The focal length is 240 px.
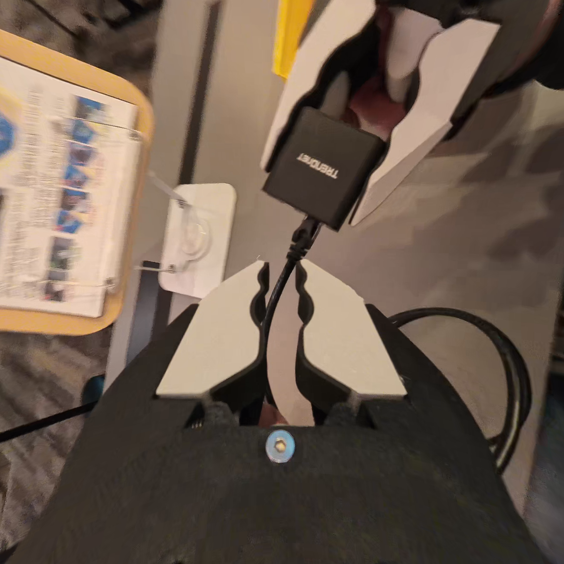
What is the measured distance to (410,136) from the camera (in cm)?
11.8

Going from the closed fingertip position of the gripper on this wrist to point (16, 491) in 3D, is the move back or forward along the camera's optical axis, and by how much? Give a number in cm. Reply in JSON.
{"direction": "forward", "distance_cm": 197.9}

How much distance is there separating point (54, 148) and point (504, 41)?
1.380 ft

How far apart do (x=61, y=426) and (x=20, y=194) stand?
250.9 cm

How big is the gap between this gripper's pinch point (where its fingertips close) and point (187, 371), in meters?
0.088

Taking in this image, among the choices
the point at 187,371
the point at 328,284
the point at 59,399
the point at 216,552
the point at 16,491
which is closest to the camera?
the point at 216,552

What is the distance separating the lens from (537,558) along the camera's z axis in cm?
3.9

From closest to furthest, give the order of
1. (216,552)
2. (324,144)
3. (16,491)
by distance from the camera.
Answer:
1. (216,552)
2. (324,144)
3. (16,491)

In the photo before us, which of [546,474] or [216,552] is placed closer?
[216,552]

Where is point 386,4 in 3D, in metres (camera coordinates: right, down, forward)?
(0.056, -0.150, 0.128)

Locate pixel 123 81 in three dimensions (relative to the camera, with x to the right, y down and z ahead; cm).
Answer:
(-20.7, -26.2, 30.9)

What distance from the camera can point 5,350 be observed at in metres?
2.425

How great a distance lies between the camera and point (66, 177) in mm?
292

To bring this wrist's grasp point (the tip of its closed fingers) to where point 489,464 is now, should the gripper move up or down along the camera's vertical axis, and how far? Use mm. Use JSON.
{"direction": "down", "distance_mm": 49}

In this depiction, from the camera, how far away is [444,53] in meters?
0.111

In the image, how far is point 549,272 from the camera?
25.8 cm

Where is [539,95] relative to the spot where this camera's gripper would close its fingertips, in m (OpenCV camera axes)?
(0.295, -0.203, 0.129)

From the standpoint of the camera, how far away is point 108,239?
30.2 cm

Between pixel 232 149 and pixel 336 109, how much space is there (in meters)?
0.355

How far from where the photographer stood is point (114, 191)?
30.5 cm

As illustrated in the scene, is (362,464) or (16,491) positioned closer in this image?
(362,464)

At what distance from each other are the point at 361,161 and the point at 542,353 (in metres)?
0.307

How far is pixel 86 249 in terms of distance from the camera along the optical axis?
30.2 centimetres

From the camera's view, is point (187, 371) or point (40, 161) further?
point (40, 161)

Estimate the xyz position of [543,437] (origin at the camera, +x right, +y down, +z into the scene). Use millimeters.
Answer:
(301, 179, 272)

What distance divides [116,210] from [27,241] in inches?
4.13

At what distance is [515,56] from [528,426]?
340 millimetres
